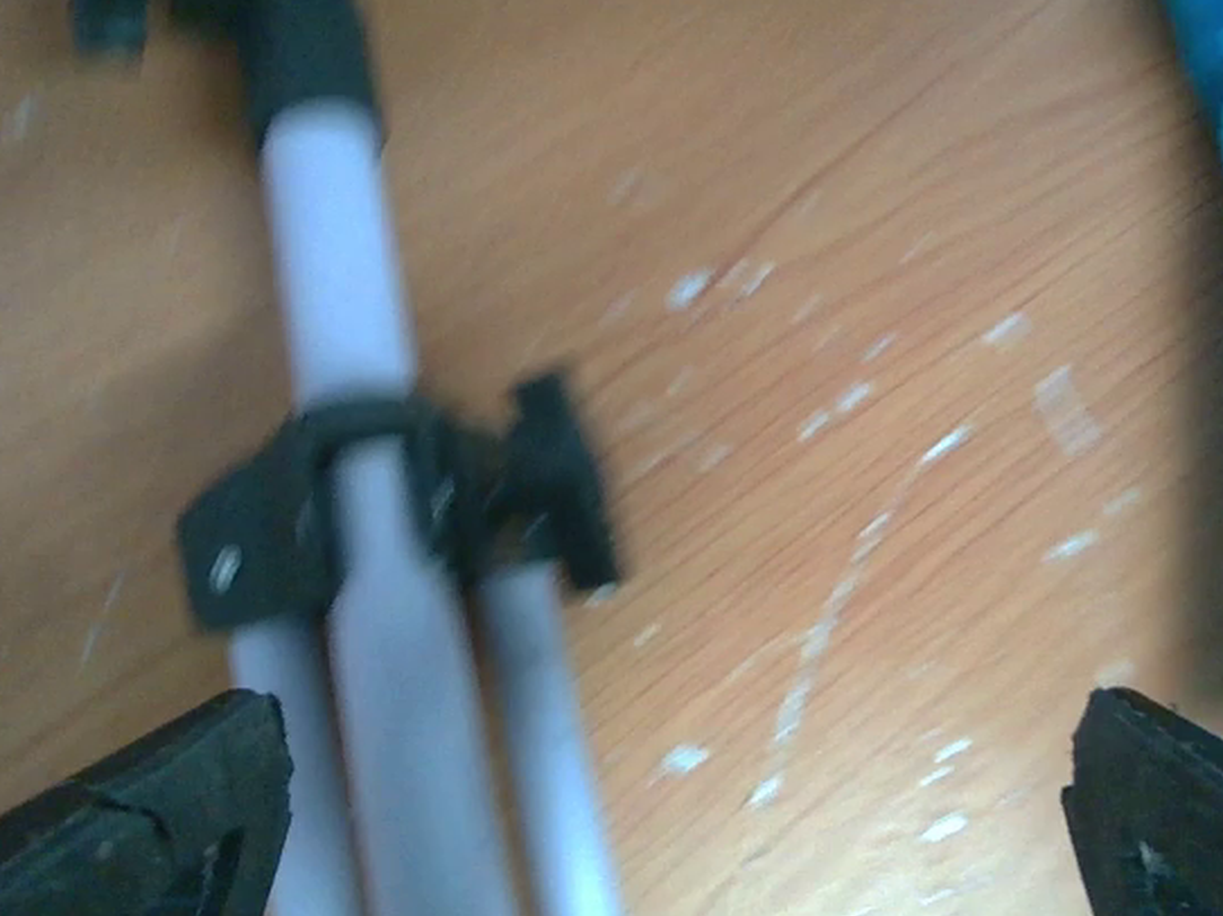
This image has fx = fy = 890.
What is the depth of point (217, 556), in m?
0.136
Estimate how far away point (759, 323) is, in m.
0.195
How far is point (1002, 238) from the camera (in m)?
0.219
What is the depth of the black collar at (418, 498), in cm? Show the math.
True size ≈ 6.8 cm
Endpoints: (178, 525), (602, 478)
Size in pixels = √((602 - 178)² + (525 - 478)²) = 427 px
Depth = focal length · true size / size in pixels = 890 · 6.8 / 427 = 14.2 cm
